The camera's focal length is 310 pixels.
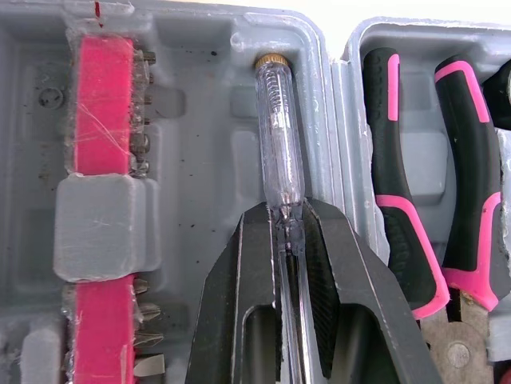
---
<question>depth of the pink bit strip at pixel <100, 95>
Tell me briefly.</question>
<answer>Estimated at 9.2 centimetres.</answer>
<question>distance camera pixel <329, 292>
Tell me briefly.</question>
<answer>About 6.2 centimetres.</answer>
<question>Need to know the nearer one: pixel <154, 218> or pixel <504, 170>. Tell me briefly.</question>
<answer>Pixel <154, 218> is closer to the camera.</answer>
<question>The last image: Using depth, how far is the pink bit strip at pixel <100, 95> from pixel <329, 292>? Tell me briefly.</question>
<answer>The distance is about 8.3 centimetres.</answer>
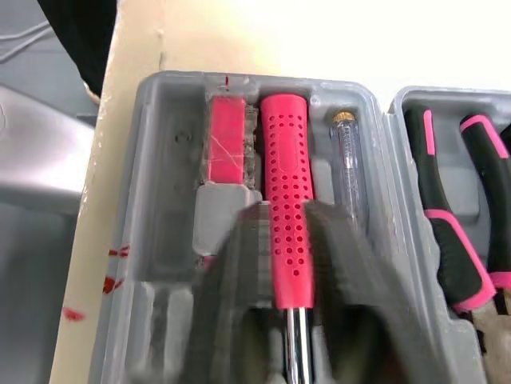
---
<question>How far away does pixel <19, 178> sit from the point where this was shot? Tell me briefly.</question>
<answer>It's 25.2 centimetres away.</answer>
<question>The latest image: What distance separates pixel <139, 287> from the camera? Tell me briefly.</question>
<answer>Maybe 11.8 centimetres.</answer>
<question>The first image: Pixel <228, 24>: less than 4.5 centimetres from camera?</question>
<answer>no</answer>
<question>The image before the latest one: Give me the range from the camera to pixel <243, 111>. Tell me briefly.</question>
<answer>Estimated at 11.1 centimetres.</answer>
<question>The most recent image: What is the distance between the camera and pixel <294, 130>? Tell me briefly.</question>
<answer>Somewhere near 14.2 centimetres.</answer>
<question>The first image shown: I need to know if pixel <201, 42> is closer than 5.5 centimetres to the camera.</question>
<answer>no</answer>
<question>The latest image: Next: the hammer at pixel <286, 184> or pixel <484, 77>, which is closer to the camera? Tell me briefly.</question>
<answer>It looks like the hammer at pixel <286, 184> is nearer.</answer>
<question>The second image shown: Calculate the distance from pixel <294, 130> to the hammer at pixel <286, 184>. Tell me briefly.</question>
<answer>My estimate is 2.7 centimetres.</answer>
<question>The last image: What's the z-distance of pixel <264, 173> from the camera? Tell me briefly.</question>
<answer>Approximately 14.1 centimetres.</answer>
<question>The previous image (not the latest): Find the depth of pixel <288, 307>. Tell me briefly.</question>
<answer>Pixel <288, 307> sits about 8.9 centimetres away.</answer>
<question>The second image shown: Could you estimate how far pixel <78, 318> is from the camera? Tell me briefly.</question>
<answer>Close to 12.7 centimetres.</answer>
